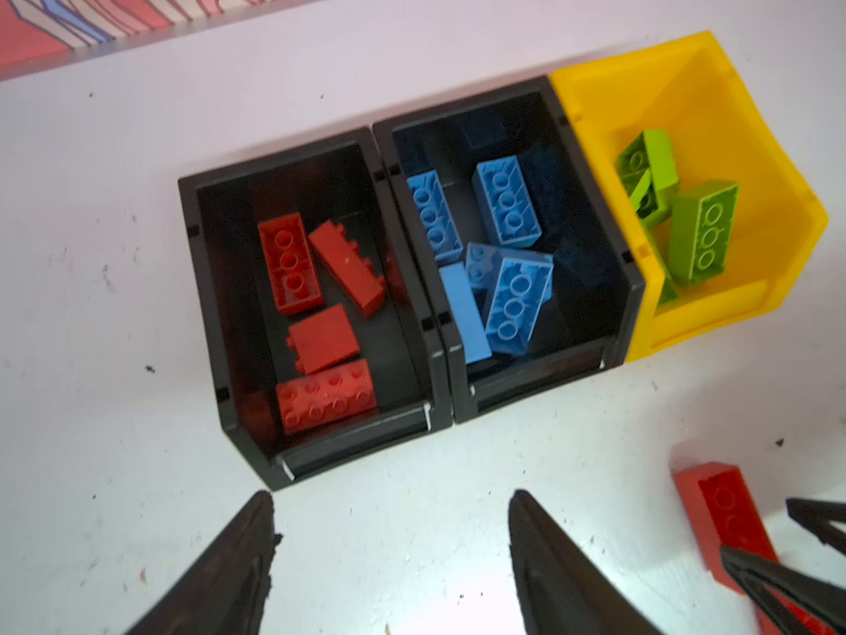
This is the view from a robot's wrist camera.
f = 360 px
How far forward until the jaws are level with the yellow bin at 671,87 (cm)? -> approximately 24.2 cm
By how much should the gripper move forward to bring its tips level with the green brick at 703,206 (cm)? -> approximately 18.5 cm
Sideways distance, fingertips to the green brick at 703,206 (cm)? -> right: 21.8 cm
How far is the blue brick at 506,210 from where the fingertips are (cm)? -> approximately 23.1 cm
Operator question: how far should I jog the arm left/right and up/down to center on the yellow bin (cm)? -> right: 21.3 cm; up: 10.9 cm
need the TCP aimed at the green brick at 703,206, camera frame up or down? -> up
